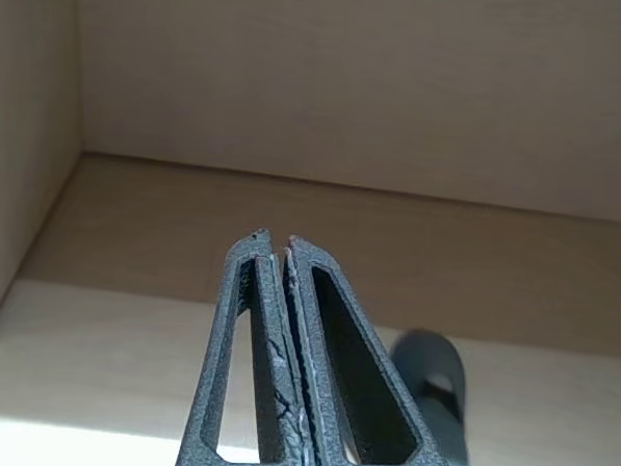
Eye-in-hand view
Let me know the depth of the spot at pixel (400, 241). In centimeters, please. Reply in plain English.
The range from the camera to the spot at pixel (400, 241) is 125.4 centimeters.
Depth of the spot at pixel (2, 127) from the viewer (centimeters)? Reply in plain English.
The distance from the camera to the spot at pixel (2, 127) is 88.9 centimeters.
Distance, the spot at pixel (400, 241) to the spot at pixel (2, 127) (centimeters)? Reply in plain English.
The real-world distance between the spot at pixel (400, 241) and the spot at pixel (2, 127) is approximately 70.8 centimeters.
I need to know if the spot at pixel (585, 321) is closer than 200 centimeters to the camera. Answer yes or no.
Yes.
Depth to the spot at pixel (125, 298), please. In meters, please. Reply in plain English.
The distance from the camera to the spot at pixel (125, 298) is 1.023 meters.
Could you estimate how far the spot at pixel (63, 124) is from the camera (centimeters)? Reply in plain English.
The spot at pixel (63, 124) appears at a camera distance of 116.4 centimeters.
